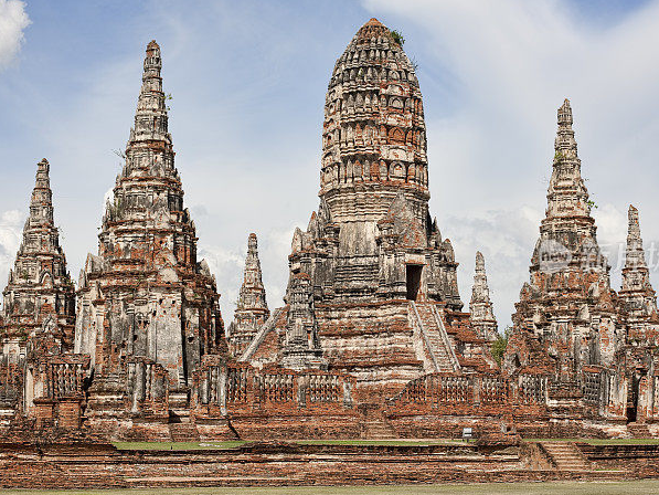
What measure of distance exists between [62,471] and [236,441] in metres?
12.2

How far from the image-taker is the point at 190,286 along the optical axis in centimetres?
4774

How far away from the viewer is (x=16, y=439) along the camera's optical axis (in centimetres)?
3336

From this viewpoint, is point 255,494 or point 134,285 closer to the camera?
point 255,494

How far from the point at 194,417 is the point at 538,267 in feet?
62.2

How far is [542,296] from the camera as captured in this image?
5249 centimetres

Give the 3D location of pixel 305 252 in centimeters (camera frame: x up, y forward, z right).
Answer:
(-22, 5383, -106)

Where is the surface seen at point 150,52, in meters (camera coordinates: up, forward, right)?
(7.97, 50.55, -7.32)

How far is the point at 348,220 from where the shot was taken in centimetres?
5485

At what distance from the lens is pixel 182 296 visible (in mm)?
47016

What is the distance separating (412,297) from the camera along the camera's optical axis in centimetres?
5314

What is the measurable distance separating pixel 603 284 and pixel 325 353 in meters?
12.1

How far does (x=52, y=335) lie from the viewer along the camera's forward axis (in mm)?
53412

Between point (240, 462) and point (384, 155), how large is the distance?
28693mm

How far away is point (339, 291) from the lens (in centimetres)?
5252

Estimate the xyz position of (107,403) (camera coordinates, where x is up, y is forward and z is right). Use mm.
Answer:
(-5695, 44950, -8088)

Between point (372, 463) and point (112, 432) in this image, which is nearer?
point (372, 463)

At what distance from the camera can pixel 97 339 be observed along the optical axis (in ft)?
159

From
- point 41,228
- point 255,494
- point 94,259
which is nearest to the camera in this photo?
point 255,494

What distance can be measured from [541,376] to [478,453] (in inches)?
455

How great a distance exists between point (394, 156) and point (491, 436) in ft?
81.4

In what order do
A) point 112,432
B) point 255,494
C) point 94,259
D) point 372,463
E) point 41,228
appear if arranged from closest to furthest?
point 255,494 < point 372,463 < point 112,432 < point 94,259 < point 41,228

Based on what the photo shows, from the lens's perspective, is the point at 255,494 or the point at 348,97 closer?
the point at 255,494
